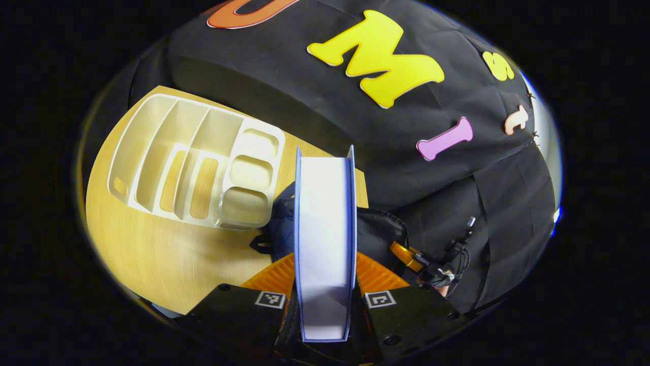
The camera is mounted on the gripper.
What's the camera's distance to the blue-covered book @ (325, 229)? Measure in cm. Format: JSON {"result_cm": 10.1}
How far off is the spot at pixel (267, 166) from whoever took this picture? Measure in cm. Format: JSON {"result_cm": 31.0}
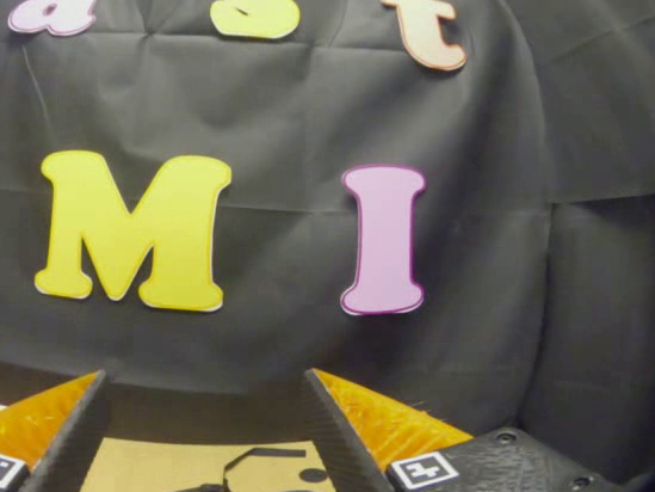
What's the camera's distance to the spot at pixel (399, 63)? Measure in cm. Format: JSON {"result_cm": 75.4}
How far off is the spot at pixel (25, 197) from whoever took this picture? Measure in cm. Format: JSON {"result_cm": 56.5}
